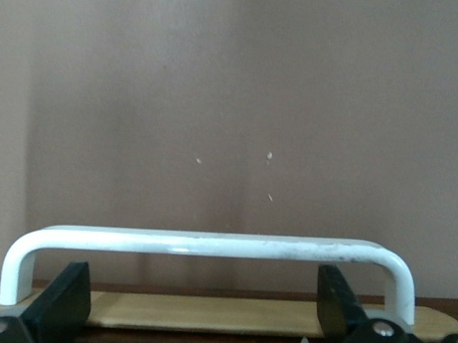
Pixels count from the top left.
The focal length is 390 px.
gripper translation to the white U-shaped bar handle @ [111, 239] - 3.6 cm left, 2.4 cm up, 1.1 cm back
